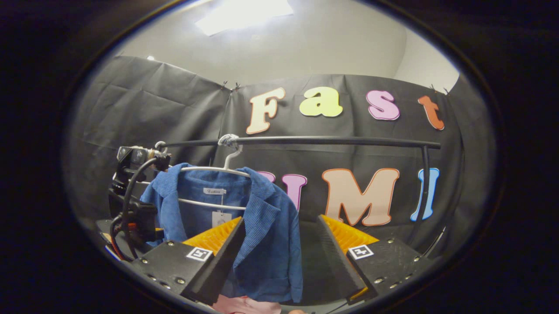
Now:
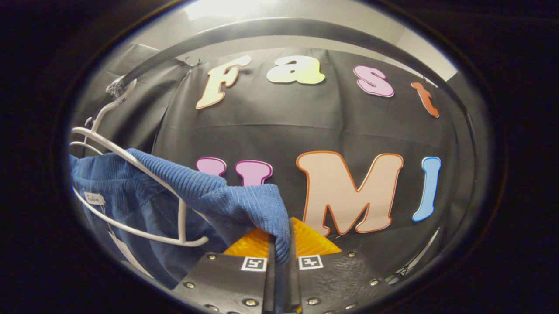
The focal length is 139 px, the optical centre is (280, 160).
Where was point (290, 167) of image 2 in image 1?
[318, 178]
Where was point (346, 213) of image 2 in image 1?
[355, 209]
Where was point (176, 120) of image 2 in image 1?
hidden
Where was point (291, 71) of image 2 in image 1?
[318, 105]
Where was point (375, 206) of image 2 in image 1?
[376, 206]
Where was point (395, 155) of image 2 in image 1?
[392, 169]
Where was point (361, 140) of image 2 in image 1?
[367, 159]
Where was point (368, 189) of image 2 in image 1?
[370, 194]
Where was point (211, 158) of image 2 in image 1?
[264, 172]
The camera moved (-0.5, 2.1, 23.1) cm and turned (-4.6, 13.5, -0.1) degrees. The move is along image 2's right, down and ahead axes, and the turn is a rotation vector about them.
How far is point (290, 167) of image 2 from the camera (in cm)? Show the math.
Match in image 1: (318, 178)
Lens distortion: small
Without the rotation = (318, 178) rotated by (4.6, -13.5, 0.1) degrees = (284, 166)
Parallax in x = 284 - 290 = -6 px, too small to triangulate
Depth ≈ 40.1 cm
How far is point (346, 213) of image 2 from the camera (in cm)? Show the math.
Match in image 1: (355, 209)
Lens distortion: too large to triangulate
Depth ≈ 35.2 cm
